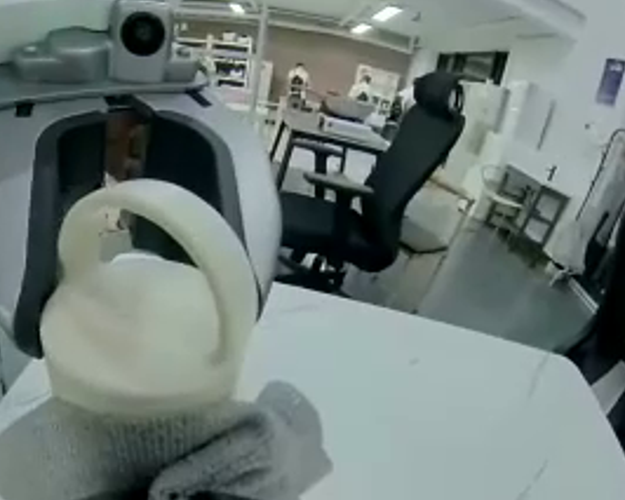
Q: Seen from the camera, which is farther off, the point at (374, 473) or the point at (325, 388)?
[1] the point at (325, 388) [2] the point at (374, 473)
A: [1]
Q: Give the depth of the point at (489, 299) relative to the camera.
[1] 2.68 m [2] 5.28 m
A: [1]
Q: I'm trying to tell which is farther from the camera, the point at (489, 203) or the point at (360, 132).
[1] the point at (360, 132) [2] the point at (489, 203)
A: [2]
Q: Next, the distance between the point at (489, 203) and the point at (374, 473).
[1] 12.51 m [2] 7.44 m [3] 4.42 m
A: [3]
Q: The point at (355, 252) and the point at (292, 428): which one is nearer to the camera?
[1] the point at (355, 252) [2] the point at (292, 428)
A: [2]
